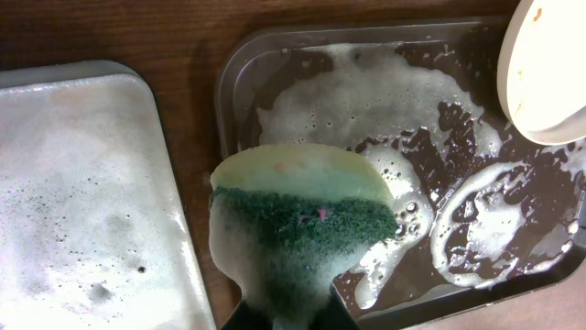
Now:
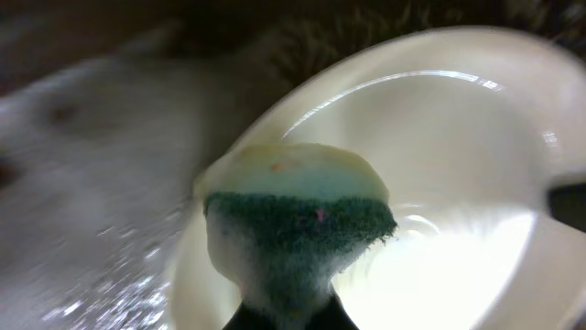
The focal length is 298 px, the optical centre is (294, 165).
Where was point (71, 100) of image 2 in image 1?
[364, 54]
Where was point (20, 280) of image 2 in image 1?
[308, 110]
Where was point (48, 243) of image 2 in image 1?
[325, 100]
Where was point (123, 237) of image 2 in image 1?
[348, 111]
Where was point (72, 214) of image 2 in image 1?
[339, 93]
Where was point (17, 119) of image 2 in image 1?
[347, 53]
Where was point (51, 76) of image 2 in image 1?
[364, 44]
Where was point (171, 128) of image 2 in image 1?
[385, 78]
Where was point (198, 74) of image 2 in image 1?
[402, 64]
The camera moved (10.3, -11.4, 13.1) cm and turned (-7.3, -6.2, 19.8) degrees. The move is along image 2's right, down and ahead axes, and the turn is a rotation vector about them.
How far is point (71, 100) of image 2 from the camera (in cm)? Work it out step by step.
Match in image 1: (364, 54)
Lens distortion: small
Without the rotation = (364, 54) rotated by (7.3, 6.2, -19.8) degrees = (351, -20)
Parallax in x = 351 − 71 = 280 px
Pixels from centre = 351 − 294 = 57 px
Depth = (focal length × move right − pixels from centre × move ahead) ÷ parallax = (298 × 10.3 − 57 × 13.1) ÷ 280 = (3069.4 − 746.7) ÷ 280 = 2322.7 ÷ 280 = 8.3 cm
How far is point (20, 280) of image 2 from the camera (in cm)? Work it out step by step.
Match in image 1: (308, 110)
Lens distortion: small
Without the rotation = (308, 110) rotated by (7.3, 6.2, -19.8) degrees = (314, 62)
Parallax in x = 314 − 20 = 294 px
Pixels from centre = 314 − 294 = 20 px
Depth = (focal length × move right − pixels from centre × move ahead) ÷ parallax = (298 × 10.3 − 20 × 13.1) ÷ 294 = (3069.4 − 262) ÷ 294 = 2807.4 ÷ 294 = 9.5 cm
